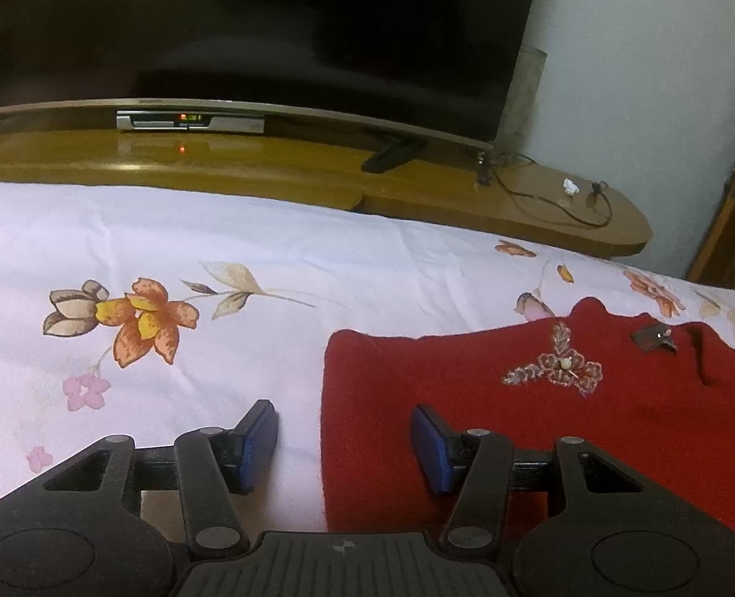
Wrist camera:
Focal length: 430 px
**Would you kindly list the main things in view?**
Television, wooden stand, silver box, cable, floral sheet, red garment, gripper, wall

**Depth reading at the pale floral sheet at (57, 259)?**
17.9 centimeters.

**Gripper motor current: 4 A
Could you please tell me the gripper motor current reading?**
It is 4 A.

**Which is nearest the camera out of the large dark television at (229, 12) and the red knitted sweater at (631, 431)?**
The red knitted sweater.

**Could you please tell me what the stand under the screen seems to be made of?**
It seems to be wood.

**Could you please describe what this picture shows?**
A black gripper is positioned over a white floral sheet with a red garment lying on it, while a large dark screen stands on a wooden surface behind.

